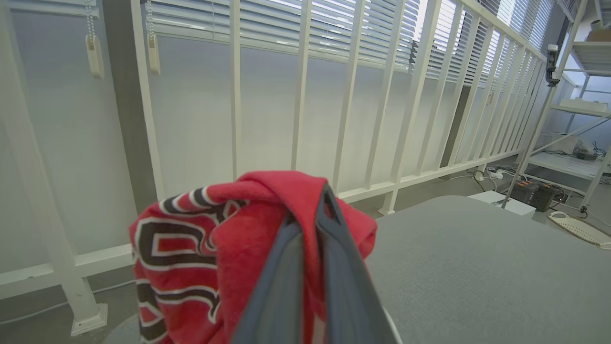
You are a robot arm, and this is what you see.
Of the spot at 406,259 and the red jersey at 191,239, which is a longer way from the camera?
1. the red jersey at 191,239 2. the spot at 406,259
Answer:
2
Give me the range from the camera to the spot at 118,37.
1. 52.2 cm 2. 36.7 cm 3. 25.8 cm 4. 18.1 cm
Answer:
1
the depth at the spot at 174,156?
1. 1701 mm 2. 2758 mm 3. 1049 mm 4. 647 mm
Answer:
4
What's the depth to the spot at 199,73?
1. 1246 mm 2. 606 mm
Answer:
2
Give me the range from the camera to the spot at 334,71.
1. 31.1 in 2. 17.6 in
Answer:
1
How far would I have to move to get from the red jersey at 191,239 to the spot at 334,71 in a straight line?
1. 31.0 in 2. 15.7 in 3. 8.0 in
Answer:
1
